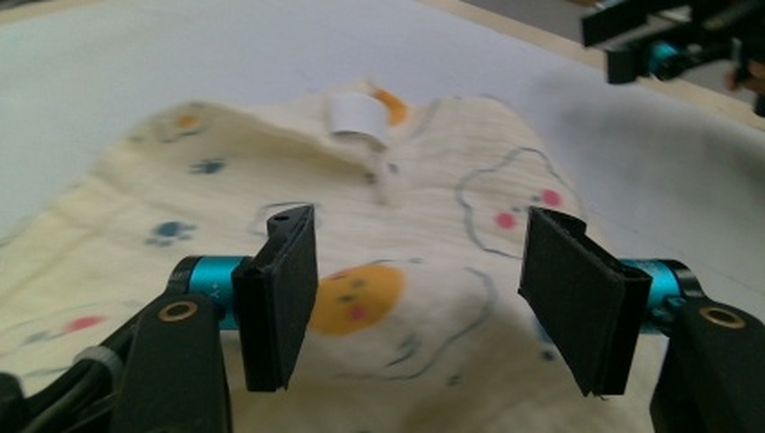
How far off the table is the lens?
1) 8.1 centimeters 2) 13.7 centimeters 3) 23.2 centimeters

2

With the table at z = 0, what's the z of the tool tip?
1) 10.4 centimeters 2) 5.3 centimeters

2

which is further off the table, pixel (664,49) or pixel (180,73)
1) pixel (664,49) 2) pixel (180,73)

1

